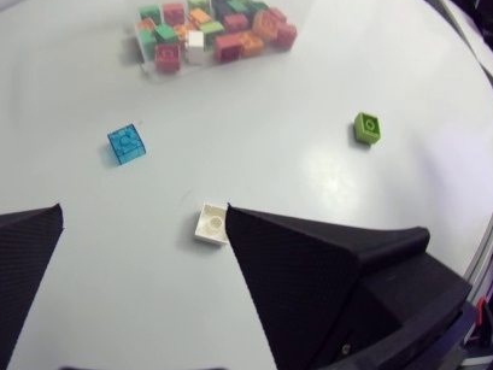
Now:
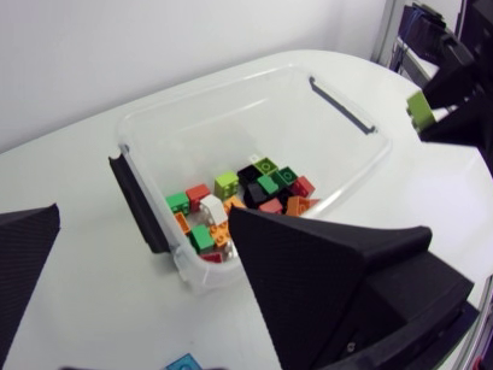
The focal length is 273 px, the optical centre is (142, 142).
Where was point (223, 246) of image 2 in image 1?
[184, 40]
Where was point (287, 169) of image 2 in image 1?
[261, 3]
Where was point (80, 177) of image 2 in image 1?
[75, 8]
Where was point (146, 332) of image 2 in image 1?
[100, 109]
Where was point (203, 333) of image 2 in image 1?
[153, 115]
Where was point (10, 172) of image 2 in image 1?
[19, 15]
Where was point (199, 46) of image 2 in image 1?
out of view
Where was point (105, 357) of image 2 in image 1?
[59, 132]
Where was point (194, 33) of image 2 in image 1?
out of view
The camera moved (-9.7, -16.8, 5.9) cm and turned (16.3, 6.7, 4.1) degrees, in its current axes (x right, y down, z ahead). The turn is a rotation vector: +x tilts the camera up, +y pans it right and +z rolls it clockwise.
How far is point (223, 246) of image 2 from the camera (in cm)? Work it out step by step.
In image 1: (184, 40)
Lens distortion: too large to triangulate
Depth ≈ 32.4 cm
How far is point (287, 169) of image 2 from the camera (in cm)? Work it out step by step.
In image 1: (261, 3)
Lens distortion: too large to triangulate
Depth ≈ 39.2 cm
